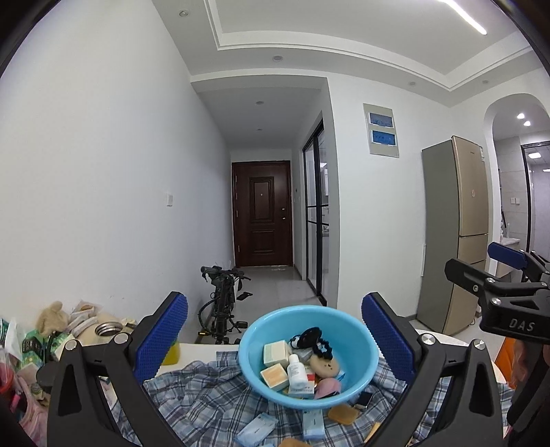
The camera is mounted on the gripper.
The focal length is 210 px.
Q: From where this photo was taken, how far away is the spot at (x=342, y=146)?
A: It's about 1.60 m away.
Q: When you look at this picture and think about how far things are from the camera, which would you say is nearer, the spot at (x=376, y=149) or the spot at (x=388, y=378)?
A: The spot at (x=388, y=378) is closest.
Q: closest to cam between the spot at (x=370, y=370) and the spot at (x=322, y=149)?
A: The spot at (x=370, y=370) is closer to the camera.
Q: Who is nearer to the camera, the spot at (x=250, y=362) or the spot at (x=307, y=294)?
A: The spot at (x=250, y=362) sits closer.
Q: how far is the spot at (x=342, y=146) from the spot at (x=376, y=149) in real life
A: Best guess: 0.33 m.
